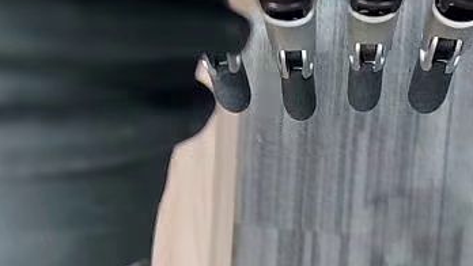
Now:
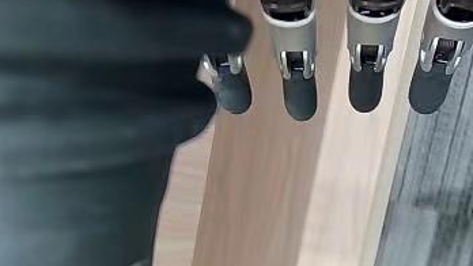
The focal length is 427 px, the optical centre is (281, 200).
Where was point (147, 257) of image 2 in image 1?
on the gripper
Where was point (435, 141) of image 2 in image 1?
[264, 167]
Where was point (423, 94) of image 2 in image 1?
on the gripper
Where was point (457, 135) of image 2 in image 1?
[282, 156]
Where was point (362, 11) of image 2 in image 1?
on the gripper
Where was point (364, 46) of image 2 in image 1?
on the gripper
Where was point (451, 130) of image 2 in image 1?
[278, 152]
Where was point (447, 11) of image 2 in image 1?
on the gripper
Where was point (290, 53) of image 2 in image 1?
on the gripper
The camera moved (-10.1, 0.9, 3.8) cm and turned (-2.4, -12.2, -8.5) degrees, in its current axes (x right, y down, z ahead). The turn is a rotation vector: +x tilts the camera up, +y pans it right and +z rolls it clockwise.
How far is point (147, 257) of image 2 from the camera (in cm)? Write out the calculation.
In image 1: it moves with the camera, so can't triangulate
Depth by eye ~ 6.2 cm
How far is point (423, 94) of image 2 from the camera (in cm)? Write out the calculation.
In image 1: it moves with the camera, so can't triangulate
Depth by eye ~ 17.1 cm
